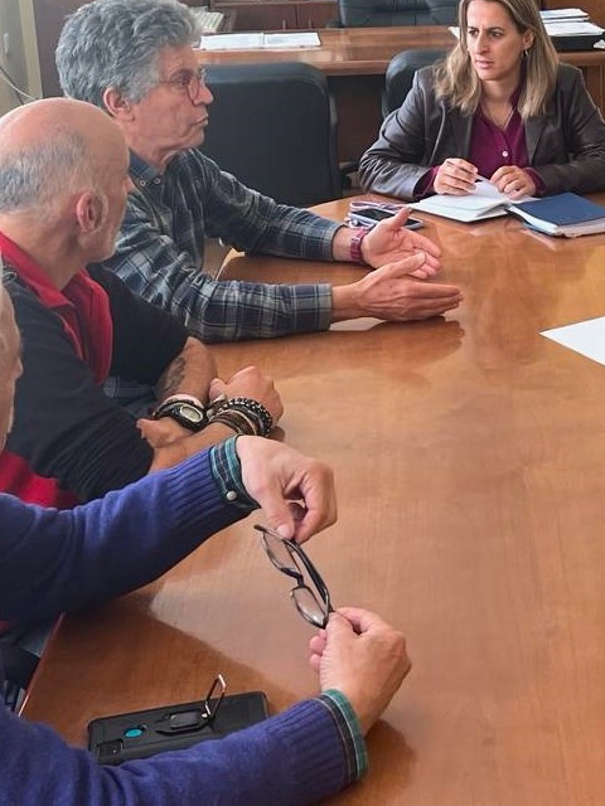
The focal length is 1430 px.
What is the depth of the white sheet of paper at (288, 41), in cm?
488.3
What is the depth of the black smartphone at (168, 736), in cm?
122.8
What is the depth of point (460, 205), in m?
3.014
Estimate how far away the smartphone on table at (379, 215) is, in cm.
298.0
